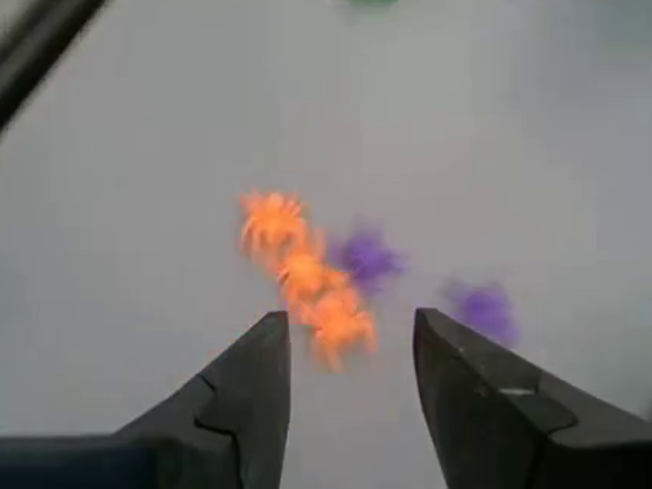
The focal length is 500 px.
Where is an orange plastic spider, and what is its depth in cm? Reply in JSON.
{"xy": [340, 323], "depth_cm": 18.0}
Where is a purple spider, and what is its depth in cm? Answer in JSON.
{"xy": [483, 311], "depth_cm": 19.7}
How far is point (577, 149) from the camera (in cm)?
26.1
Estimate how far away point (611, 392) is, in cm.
19.1
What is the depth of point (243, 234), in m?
0.191
